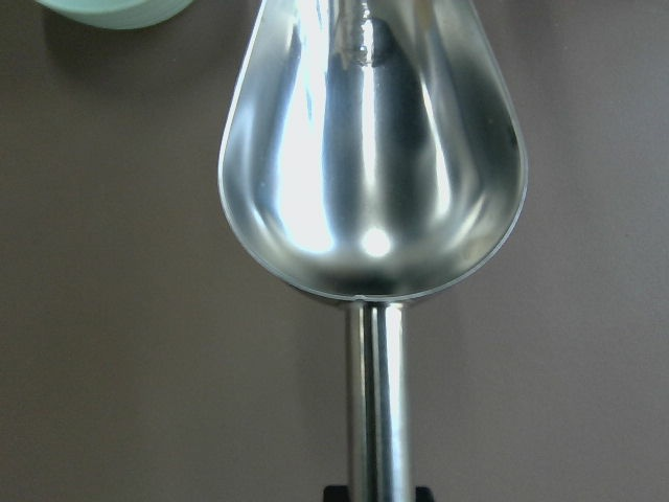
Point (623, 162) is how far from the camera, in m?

0.29 m.

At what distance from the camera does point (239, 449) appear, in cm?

29 cm.

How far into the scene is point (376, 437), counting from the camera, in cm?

10 cm.

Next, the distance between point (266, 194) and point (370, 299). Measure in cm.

5 cm.

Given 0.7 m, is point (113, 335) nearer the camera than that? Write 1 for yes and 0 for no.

1

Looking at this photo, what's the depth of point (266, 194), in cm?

14 cm.

